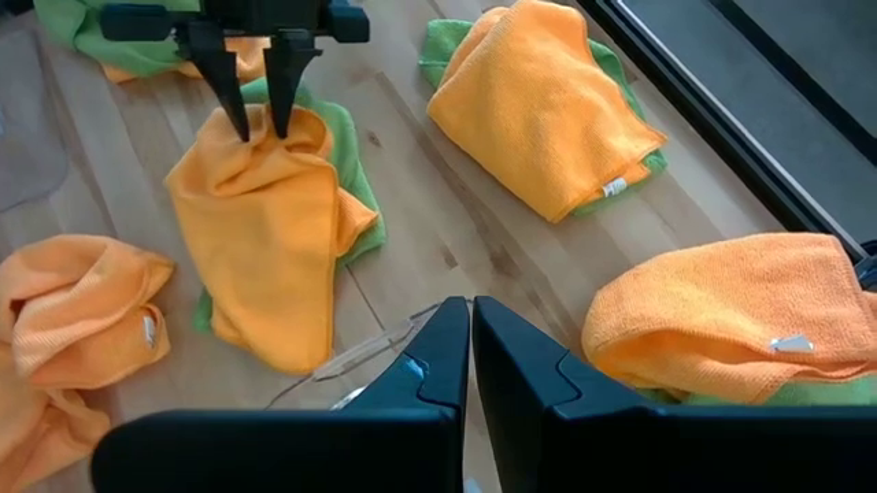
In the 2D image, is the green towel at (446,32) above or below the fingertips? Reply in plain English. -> The green towel at (446,32) appears above the fingertips in the 2D image.
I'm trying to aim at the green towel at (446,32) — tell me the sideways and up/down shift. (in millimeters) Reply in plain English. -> Along its own axes, the gripper should go toward the green towel at (446,32) by 0 mm to the left and 102 mm up.
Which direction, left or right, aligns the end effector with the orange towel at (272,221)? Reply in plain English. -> Aligning the TCP with the orange towel at (272,221) requires a shift to the left.
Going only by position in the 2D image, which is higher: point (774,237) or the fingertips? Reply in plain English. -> Point (774,237) is higher in the 2D image.
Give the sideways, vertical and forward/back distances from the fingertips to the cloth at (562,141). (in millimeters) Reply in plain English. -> Along the gripper's own axes, the cloth at (562,141) is offset from the fingertips by 94 mm to the right, 6 mm up and 283 mm forward.
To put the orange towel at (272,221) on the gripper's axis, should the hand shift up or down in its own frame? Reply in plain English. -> For pointing at the orange towel at (272,221), the required vertical shift in the tool frame is down.
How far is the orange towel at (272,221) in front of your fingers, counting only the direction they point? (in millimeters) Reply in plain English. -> Ignoring sideways offset, the orange towel at (272,221) is ahead of the fingertips along the tool axis by 258 mm.
